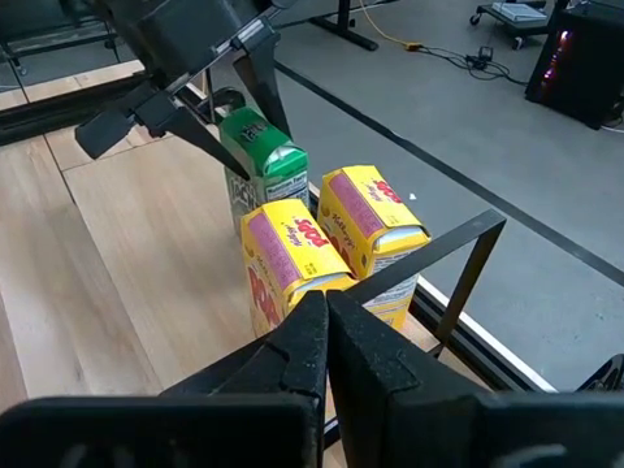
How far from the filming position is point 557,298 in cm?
157.5

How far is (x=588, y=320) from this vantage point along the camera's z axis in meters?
1.508

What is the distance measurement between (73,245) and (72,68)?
287.4 centimetres

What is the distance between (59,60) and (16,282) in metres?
3.063

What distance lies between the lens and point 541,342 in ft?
4.702

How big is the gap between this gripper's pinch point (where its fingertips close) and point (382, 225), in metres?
0.137

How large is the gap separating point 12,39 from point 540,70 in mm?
3647

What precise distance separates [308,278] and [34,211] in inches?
17.30

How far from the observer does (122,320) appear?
0.390 metres

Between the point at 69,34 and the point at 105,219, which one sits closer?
the point at 105,219

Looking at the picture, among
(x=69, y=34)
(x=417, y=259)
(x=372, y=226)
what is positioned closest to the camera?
(x=417, y=259)

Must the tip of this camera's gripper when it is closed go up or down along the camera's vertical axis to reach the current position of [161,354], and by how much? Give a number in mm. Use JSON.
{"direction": "down", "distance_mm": 74}

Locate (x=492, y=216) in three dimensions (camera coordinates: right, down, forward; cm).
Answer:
(10.1, -1.0, 24.3)

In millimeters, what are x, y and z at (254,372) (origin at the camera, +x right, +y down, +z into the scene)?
(-9, 21, 64)

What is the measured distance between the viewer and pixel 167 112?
0.268 m

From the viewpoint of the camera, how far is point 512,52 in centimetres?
332.6

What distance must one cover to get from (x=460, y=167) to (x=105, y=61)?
7.954 ft

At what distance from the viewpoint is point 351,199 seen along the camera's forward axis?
0.259 metres

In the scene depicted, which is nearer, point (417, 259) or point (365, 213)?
point (417, 259)

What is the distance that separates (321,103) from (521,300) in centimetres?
166.1

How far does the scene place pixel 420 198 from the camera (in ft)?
6.487

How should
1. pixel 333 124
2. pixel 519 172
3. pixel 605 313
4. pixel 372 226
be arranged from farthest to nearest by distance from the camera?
pixel 333 124, pixel 519 172, pixel 605 313, pixel 372 226

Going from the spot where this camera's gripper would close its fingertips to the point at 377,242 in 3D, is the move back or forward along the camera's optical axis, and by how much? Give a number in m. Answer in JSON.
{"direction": "forward", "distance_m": 0.128}

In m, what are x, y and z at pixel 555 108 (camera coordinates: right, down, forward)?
(1.482, -0.766, 2.646)

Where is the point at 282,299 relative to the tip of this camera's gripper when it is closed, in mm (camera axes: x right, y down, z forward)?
(-20, 15, 110)

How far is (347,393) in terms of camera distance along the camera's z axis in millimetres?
81
